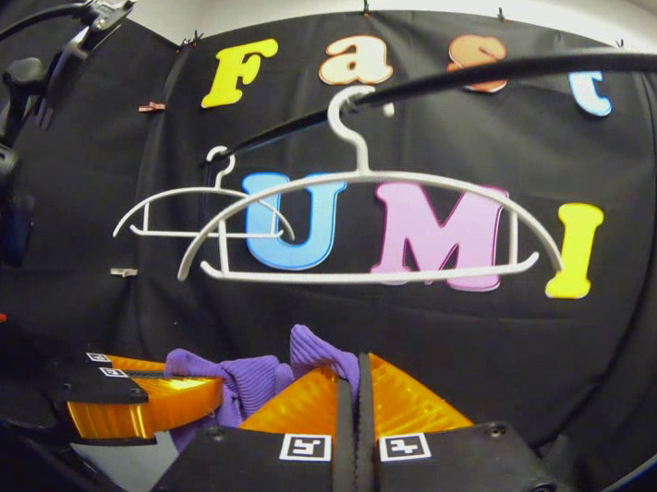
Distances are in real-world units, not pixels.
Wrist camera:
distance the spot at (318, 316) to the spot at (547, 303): 648 millimeters
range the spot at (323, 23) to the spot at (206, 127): 610 millimeters
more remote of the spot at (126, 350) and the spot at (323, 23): the spot at (126, 350)
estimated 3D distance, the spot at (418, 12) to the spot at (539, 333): 1255 millimeters
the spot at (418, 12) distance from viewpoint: 683 millimeters
